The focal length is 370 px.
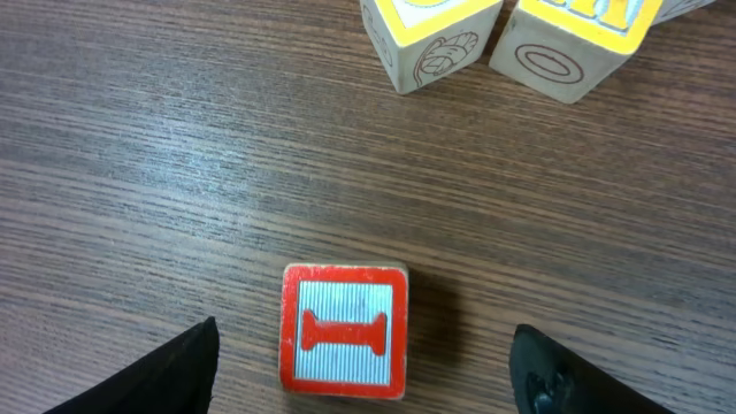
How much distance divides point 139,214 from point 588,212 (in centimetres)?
14.5

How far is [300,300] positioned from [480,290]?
0.056m

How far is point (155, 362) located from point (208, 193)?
6.6 centimetres

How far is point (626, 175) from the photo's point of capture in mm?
113

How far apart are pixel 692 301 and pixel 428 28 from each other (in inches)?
4.25

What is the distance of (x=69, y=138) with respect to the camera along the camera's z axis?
13.2 cm

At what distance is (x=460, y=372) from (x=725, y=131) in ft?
0.352

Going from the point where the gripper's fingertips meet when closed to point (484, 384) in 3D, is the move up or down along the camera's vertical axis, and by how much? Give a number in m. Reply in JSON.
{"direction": "down", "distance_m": 0.018}

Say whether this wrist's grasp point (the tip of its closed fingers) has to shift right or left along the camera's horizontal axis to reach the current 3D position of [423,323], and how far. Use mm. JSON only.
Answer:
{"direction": "right", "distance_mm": 18}

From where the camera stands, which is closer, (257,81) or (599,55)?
(599,55)

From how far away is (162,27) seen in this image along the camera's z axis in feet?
0.437

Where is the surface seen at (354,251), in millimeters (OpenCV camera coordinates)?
(-3, 14, 118)

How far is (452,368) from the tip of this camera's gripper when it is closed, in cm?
3.4

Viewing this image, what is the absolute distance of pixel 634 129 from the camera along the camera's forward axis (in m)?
0.114

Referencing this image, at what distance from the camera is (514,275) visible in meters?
0.113

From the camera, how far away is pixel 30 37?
138 millimetres

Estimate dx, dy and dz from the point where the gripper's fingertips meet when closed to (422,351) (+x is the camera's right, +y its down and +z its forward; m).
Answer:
(0.018, 0.009, 0.018)

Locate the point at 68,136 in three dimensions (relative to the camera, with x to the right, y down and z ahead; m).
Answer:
(-0.106, -0.025, 0.132)

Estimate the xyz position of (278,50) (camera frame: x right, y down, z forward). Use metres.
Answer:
(-0.029, -0.054, 0.128)

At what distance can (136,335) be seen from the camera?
0.122 meters

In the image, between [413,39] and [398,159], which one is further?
[398,159]

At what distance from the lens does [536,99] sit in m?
0.117

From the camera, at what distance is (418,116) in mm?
121

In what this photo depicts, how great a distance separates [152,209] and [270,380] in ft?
0.227

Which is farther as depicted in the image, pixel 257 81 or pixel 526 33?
pixel 257 81
